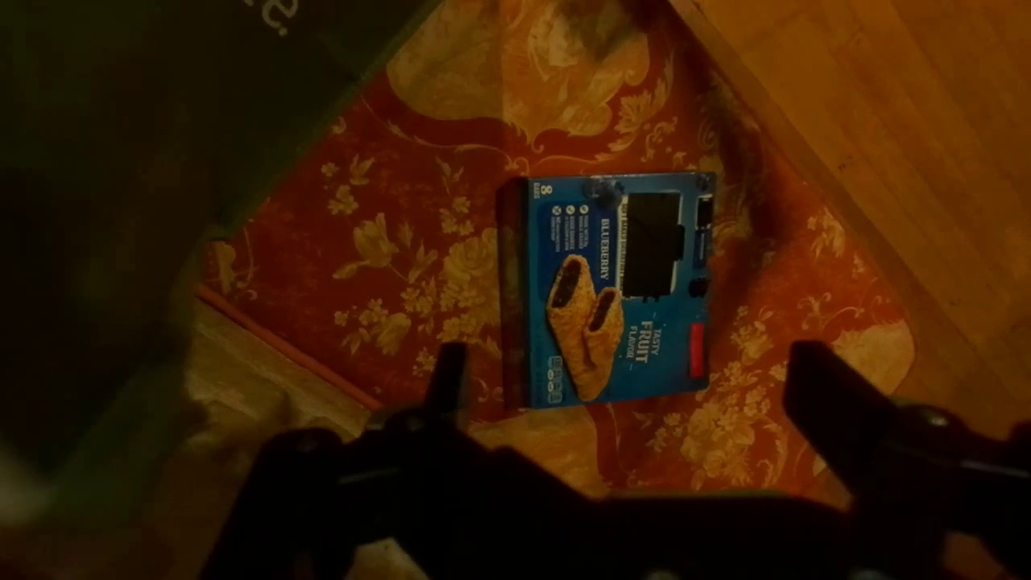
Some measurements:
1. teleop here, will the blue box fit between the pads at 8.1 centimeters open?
No
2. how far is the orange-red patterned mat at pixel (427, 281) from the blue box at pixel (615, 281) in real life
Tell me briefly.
Close to 17 centimeters.
